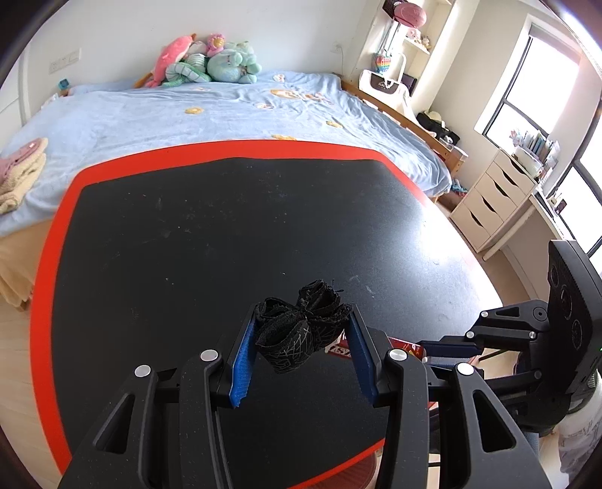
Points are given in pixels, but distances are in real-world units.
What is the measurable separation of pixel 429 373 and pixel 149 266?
262mm

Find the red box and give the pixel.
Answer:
[406,346]

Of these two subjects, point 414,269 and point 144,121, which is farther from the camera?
point 144,121

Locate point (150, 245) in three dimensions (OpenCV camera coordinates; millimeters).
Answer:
(-180, -11, 229)

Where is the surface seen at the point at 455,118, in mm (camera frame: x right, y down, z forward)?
(1438, -1296, 1565)

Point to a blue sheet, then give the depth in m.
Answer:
(188, 113), 0.601 m

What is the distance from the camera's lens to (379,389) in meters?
0.07

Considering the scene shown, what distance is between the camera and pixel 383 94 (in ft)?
4.37

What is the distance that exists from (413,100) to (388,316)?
2.07 meters

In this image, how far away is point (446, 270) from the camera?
13.36 inches

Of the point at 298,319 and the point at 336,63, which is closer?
the point at 298,319

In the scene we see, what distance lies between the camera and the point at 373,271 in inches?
11.56

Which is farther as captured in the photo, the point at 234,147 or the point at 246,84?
the point at 246,84

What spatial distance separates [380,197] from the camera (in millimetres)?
411

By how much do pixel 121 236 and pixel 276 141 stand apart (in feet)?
1.16

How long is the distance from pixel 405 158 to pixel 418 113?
151.0 centimetres

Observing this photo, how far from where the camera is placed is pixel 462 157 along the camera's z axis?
0.75 m

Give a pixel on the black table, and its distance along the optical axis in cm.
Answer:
(188, 245), 24.4 cm

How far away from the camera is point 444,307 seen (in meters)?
0.29

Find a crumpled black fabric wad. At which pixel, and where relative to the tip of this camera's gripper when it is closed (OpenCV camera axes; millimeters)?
(297, 331), offset (-2, -1, -33)

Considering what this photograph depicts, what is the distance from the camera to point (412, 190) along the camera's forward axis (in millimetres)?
474
